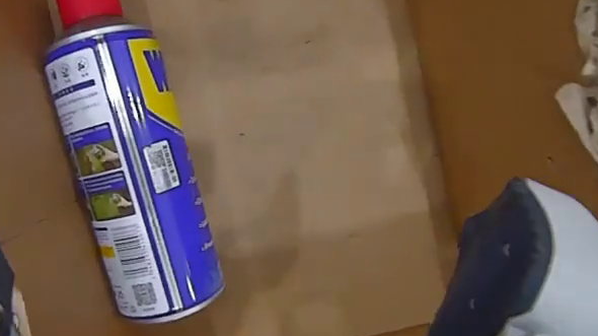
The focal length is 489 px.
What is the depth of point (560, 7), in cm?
16.6
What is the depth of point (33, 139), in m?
0.231
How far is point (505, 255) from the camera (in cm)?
8.4
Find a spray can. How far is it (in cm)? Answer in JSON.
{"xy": [134, 166], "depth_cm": 24.9}
